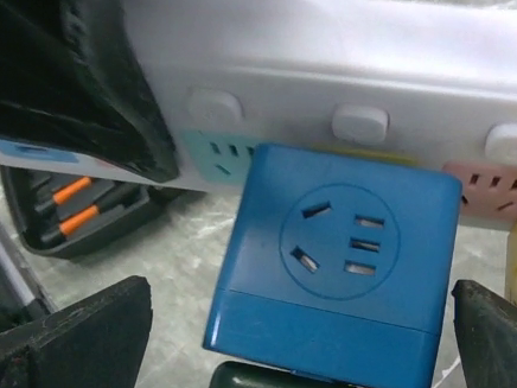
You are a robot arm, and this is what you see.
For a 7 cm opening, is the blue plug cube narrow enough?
yes

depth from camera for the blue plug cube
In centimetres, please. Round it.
13

